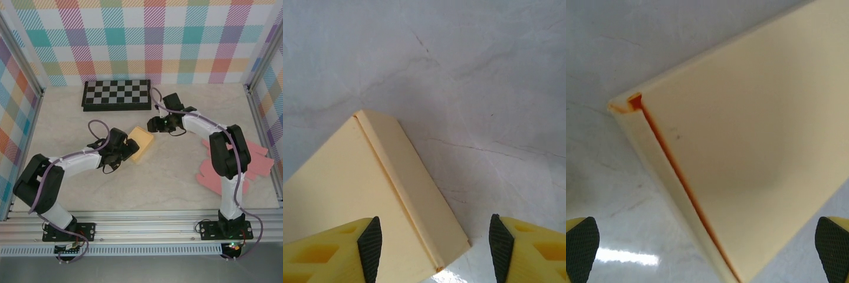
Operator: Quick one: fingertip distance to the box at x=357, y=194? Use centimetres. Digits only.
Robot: 6.5
